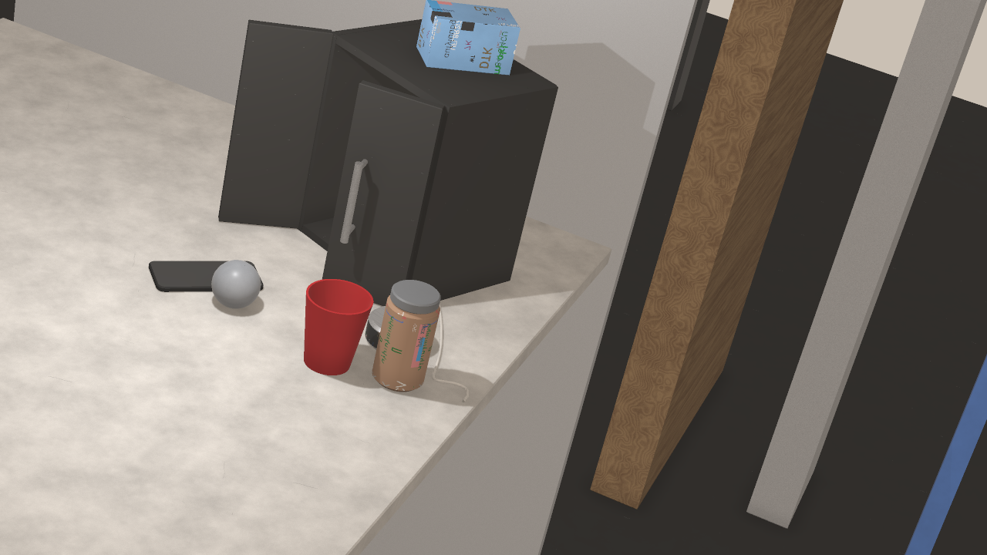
In camera coordinates, the jar at (406, 335) has a depth of 2.26 m.
The direct distance between the cup at (334, 324) and point (239, 179) works out to 0.41 m.
The cup at (334, 324) is at a depth of 2.26 m.
For the box at (467, 37) versus point (708, 133), the deeper object is point (708, 133).
Given point (323, 546) and point (239, 179), the farther one from the lens is point (239, 179).
From where the picture was taken, point (858, 79) is about 6.55 m away.
The distance from the camera to point (285, 190) comes out to 2.60 m.
From where the picture was taken, point (230, 100) is about 3.03 m away.
